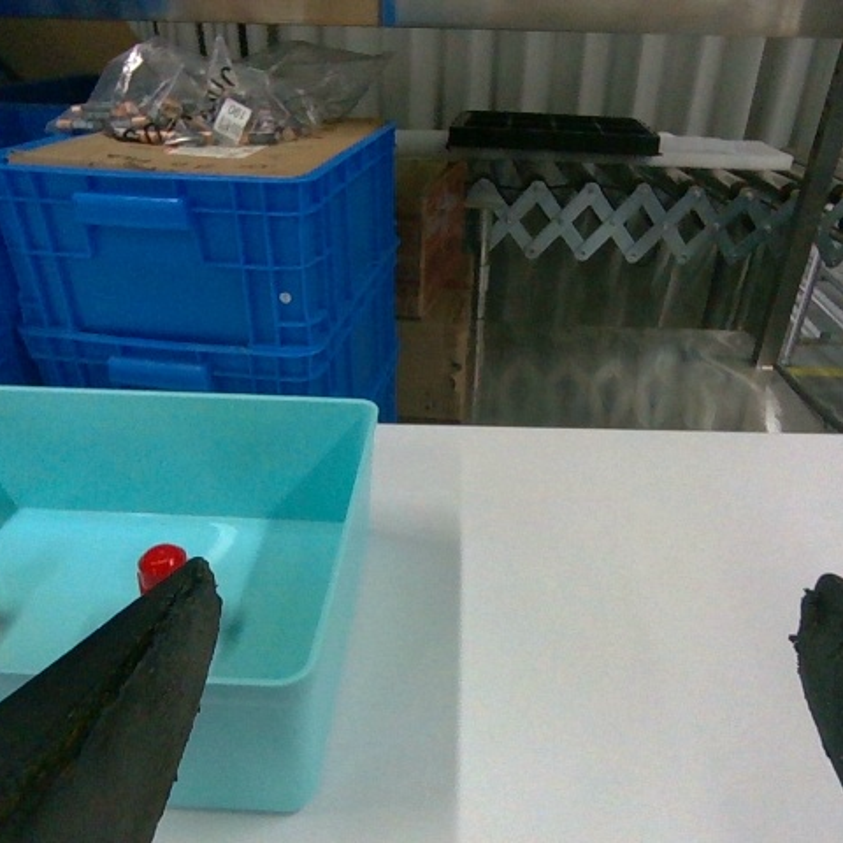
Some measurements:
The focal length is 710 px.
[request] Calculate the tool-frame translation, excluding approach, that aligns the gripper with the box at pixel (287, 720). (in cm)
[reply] 7.1 cm left and 17.6 cm down
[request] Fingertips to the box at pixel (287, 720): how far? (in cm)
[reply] 22.2 cm
